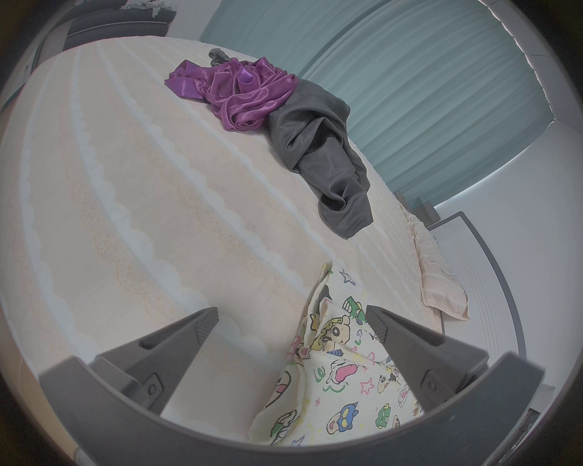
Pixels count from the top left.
camera range to pixel <392, 293>	30 centimetres
pixel <208, 204> depth	13 centimetres
farther one between pixel <231, 173> and pixel <416, 197>	pixel <416, 197>
farther one between pixel <202, 340> and pixel <427, 184>	pixel <427, 184>
depth of pixel <308, 356>	12 centimetres
pixel <202, 340> to pixel <208, 204> dist	11 centimetres
